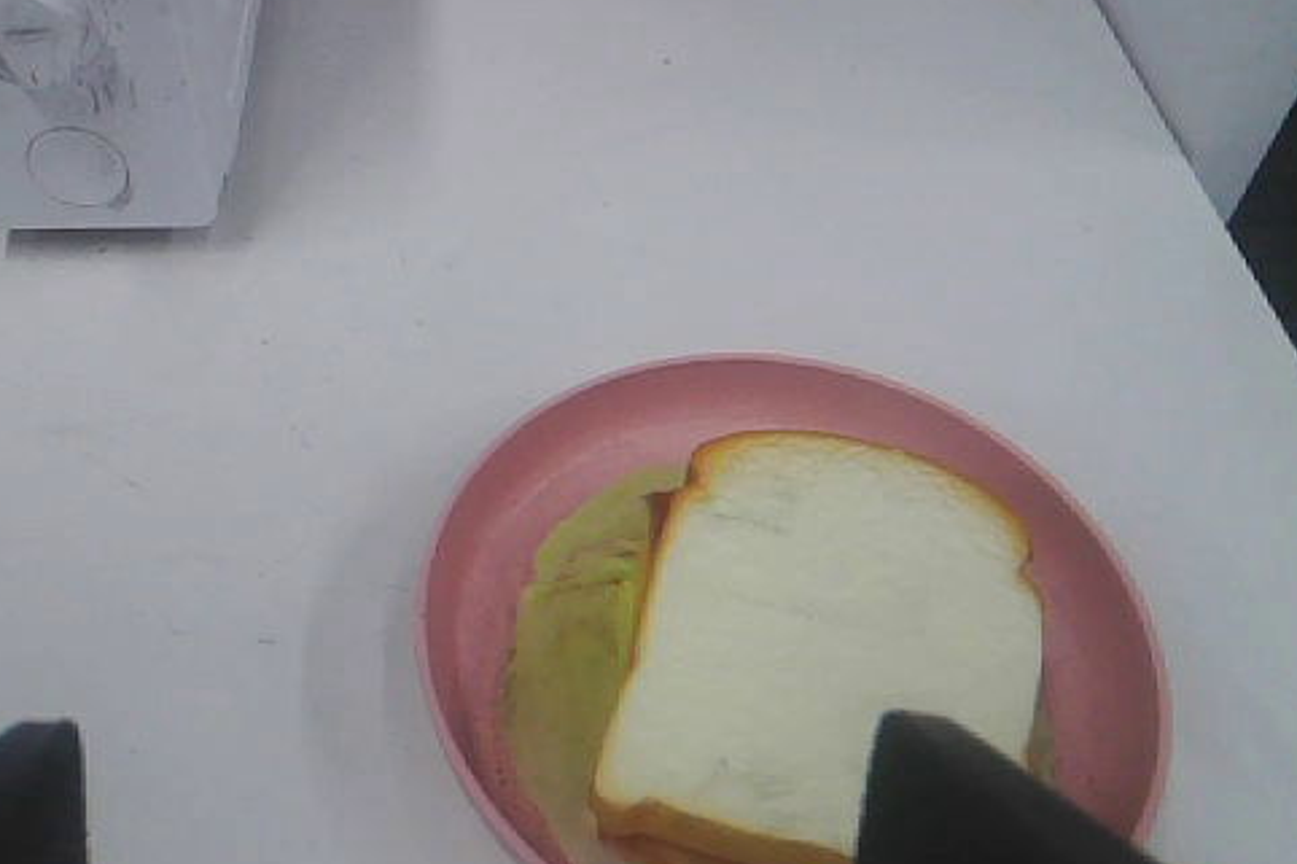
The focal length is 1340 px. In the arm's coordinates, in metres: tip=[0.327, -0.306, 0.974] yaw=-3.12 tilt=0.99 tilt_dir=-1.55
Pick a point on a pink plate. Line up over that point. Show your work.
Pink plate: pixel (491, 569)
Spot straight below the gripper: below the image
Offset right in the image ≈ 0.013 m
Offset up in the image ≈ 0.173 m
Image right, in the arm's axes = (cos(yaw), sin(yaw)) = (cos(-3.12), sin(-3.12)) = (-1.000, -0.022)
Image up, in the arm's axes = (-sin(yaw), cos(yaw)) = (0.022, -1.000)
Move = offset right · image right + offset up · image up = 0.013 · (-1.000, -0.022) + 0.173 · (0.022, -1.000) = (-0.009, -0.173) m
New position = tip + move = (0.327, -0.306) + (-0.009, -0.173) = (0.318, -0.479) m
Length of the move = √((-0.009)² + (-0.173)²) = 0.173 m
Lined up already (within 0.02 m)? 0.173 ≥ 0.02, so no
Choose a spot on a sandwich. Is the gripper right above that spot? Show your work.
Sandwich: pixel (822, 655)
Spot straight below the gripper: below the image
Offset right in the image ≈ 0.098 m
Offset up in the image ≈ 0.122 m
Image right, in the arm's axes = (cos(yaw), sin(yaw)) = (cos(-3.12), sin(-3.12)) = (-1.000, -0.022)
Image up, in the arm's axes = (-sin(yaw), cos(yaw)) = (0.022, -1.000)
Move = offset right · image right + offset up · image up = 0.098 · (-1.000, -0.022) + 0.122 · (0.022, -1.000) = (-0.095, -0.124) m
New position = tip + move = (0.327, -0.306) + (-0.095, -0.124) = (0.232, -0.430) m
Length of the move = √((-0.095)² + (-0.124)²) = 0.156 m
Lined up (within 0.02 m)? 0.156 ≥ 0.02, so no
